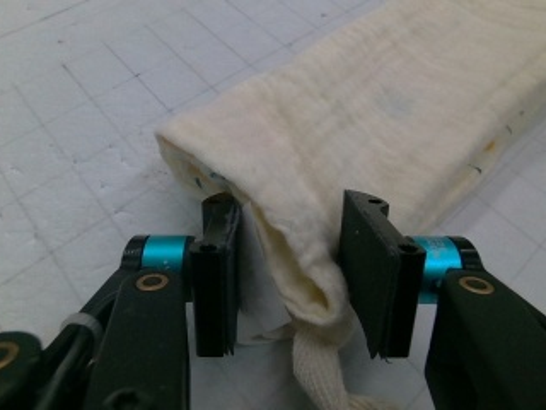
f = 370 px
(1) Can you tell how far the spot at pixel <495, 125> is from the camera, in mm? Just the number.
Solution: 131
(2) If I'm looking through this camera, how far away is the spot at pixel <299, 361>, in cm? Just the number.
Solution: 8.4
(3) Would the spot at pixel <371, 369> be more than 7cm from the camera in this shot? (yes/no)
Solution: yes
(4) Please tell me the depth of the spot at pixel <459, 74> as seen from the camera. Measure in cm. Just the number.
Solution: 13.2
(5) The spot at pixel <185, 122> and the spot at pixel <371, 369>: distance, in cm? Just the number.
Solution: 8.3
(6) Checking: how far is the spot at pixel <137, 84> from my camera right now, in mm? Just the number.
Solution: 143
